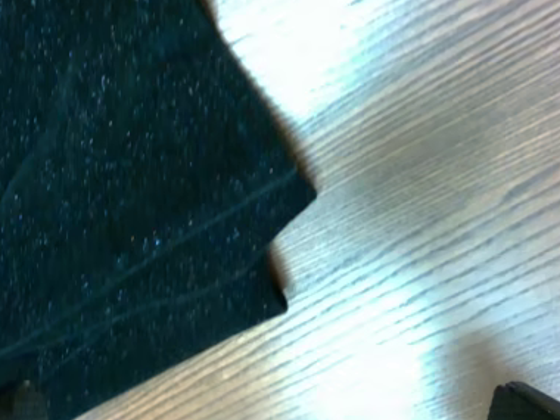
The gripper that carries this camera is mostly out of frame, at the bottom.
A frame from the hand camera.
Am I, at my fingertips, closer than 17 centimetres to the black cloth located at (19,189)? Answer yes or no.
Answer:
No.
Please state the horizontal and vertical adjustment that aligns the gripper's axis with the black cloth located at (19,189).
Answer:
Left 16.9 centimetres and down 3.8 centimetres.
